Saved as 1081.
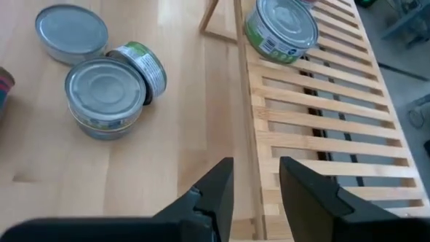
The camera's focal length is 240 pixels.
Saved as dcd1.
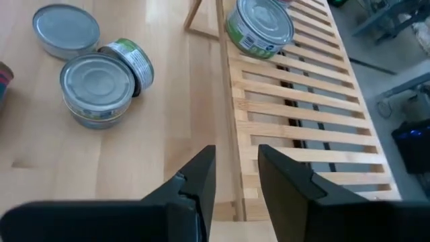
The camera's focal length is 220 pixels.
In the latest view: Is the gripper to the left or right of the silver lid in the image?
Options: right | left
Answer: right
